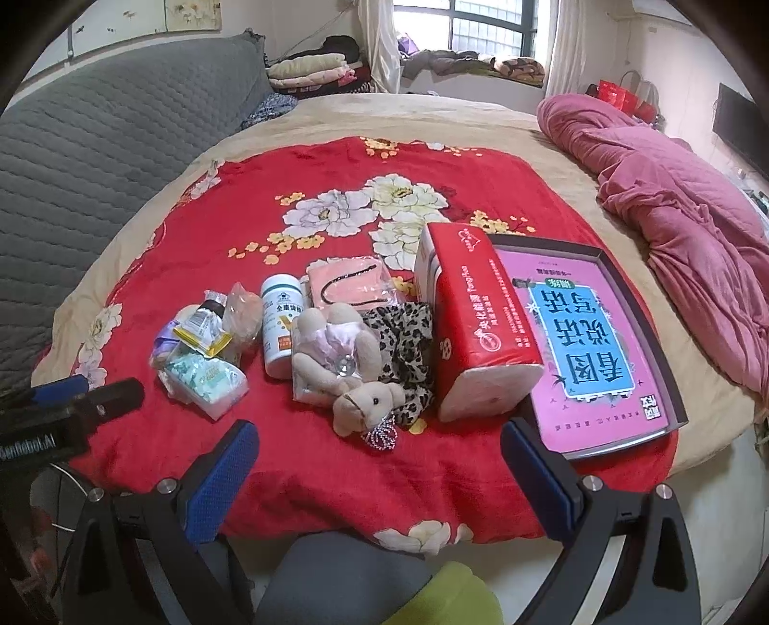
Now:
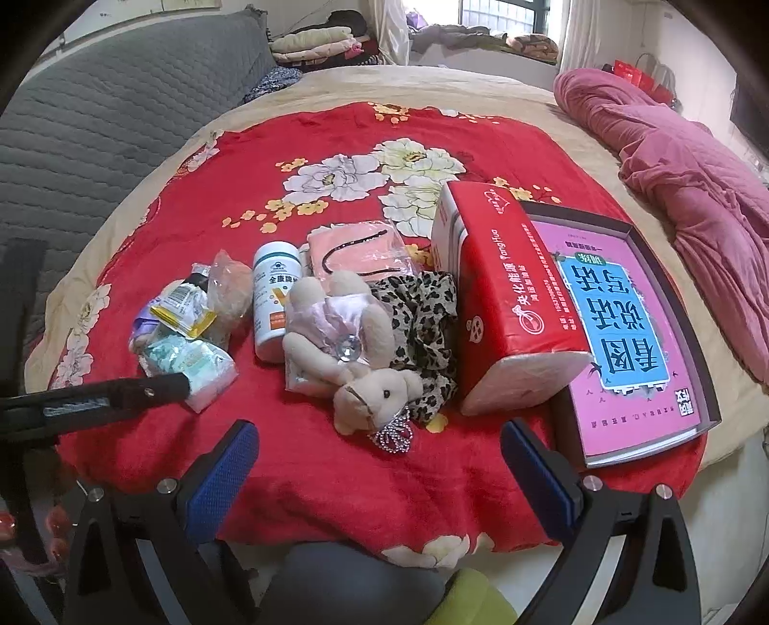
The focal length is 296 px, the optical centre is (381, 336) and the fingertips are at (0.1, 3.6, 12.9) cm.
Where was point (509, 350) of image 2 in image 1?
[470, 364]
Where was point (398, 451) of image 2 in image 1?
[385, 448]
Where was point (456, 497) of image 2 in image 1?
[435, 487]
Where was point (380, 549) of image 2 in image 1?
[373, 532]
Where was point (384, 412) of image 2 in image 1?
[373, 416]
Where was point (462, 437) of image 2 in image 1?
[438, 437]
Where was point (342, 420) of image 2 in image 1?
[340, 424]
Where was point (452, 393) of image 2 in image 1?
[430, 401]
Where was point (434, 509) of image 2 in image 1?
[416, 497]
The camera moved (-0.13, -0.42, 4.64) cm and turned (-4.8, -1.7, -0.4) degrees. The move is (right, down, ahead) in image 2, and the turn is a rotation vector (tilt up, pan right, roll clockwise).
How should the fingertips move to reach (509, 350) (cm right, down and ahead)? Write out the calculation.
In image 1: (470, 364)
Lens distortion: too large to triangulate
Depth ≈ 14.3 cm
Right of the camera ≈ 6.6 cm
Down from the camera ≈ 0.7 cm
From the fingertips = (right, down, depth) − fingertips = (6.6, 0.7, 14.3) − (0.1, 3.6, 12.9) = (6.5, -2.9, 1.4) cm
Would the fingertips close on that exact spot? no
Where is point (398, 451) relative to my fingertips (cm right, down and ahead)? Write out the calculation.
In image 1: (385, 448)
Lens distortion: small
Without the rotation = (385, 448) rotated by (4.8, 1.7, 0.4) degrees = (393, 421)
Parallax in y = 421 − 451 = -30 px
Pixels from centre = 421 − 336 = 85 px
Depth = (focal length × move down − pixels from centre × move ahead) / parallax = (296 × (-0.42) − 85 × 4.64) / (-30) = (-124.32 − 394.4) / (-30) = -518.72 / (-30) = 17.3 cm
Right of the camera ≈ 1.0 cm
Down from the camera ≈ 7.2 cm
From the fingertips = (right, down, depth) − fingertips = (1.0, 7.2, 17.3) − (0.1, 3.6, 12.9) = (0.9, 3.6, 4.4) cm
Would the fingertips close on that exact spot? no
